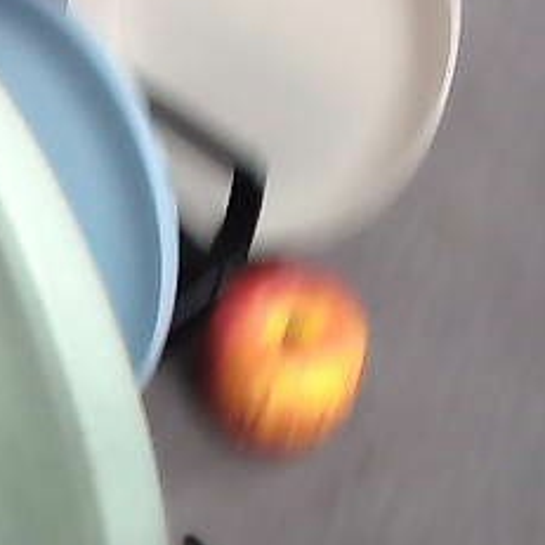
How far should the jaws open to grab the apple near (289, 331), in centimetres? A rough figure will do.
The apple near (289, 331): about 6 cm.
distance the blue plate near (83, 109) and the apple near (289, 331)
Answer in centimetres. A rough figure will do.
Estimated: 12 cm.
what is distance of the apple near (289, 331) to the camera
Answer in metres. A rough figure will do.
It's about 0.43 m away.
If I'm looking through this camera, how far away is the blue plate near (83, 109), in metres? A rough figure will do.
It's roughly 0.38 m from the lens.
